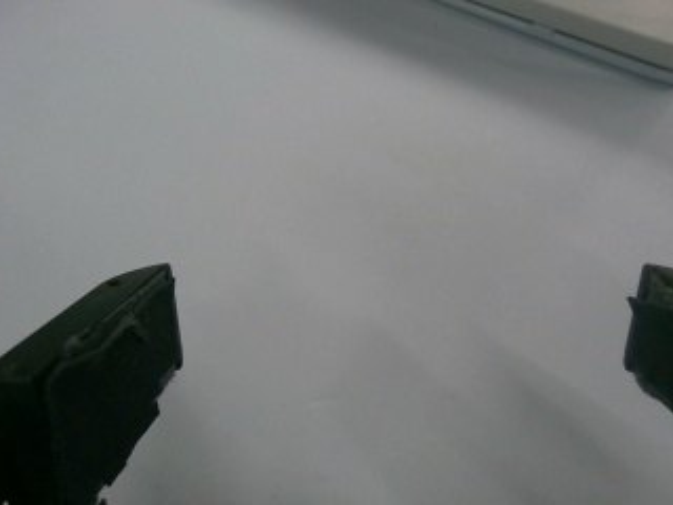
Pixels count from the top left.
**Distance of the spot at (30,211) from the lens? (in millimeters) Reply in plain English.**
The distance from the camera to the spot at (30,211) is 186 mm.

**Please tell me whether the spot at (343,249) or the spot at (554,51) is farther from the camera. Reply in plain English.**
When the spot at (343,249) and the spot at (554,51) are compared by camera distance, the farther is the spot at (554,51).

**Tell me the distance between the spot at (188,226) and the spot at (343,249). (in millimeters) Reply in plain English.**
Between the spot at (188,226) and the spot at (343,249), the distance is 59 mm.

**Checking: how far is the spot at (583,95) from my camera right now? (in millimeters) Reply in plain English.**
Looking through the camera, the spot at (583,95) is about 176 mm away.

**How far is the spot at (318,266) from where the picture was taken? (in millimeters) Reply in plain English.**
The camera sees the spot at (318,266) at a depth of 153 mm.

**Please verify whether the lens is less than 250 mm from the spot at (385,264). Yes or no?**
Yes

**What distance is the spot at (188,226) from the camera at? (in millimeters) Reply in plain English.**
Seen from the camera, the spot at (188,226) lies at a depth of 170 mm.

